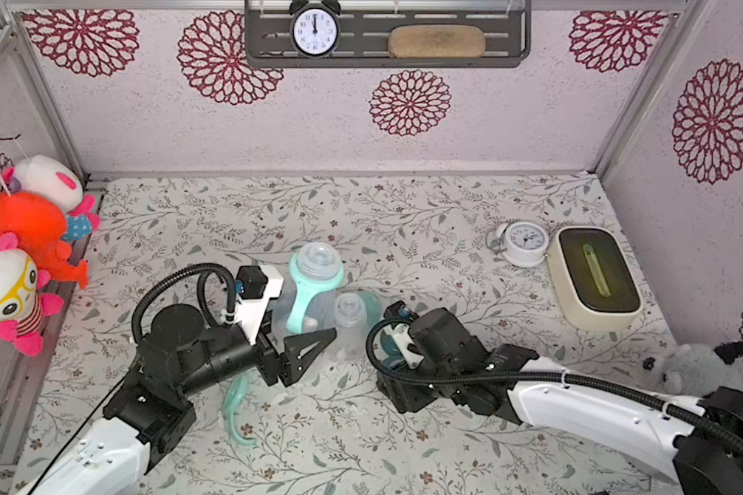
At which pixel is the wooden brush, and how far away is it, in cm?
(405, 41), 92.2 cm
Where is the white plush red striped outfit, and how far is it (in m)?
(4, 284), 0.822 m
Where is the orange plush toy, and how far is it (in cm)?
(37, 224), 92.7 cm
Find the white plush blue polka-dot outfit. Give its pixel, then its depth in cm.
(45, 176), 95.5 cm
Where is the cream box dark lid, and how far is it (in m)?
(594, 281), 0.987 m
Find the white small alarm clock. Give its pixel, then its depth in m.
(526, 242), 1.070 m
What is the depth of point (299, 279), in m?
0.644
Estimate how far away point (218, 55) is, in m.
1.052
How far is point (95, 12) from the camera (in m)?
0.981
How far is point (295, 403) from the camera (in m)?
0.909
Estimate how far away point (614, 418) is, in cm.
51.0
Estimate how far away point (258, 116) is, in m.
1.165
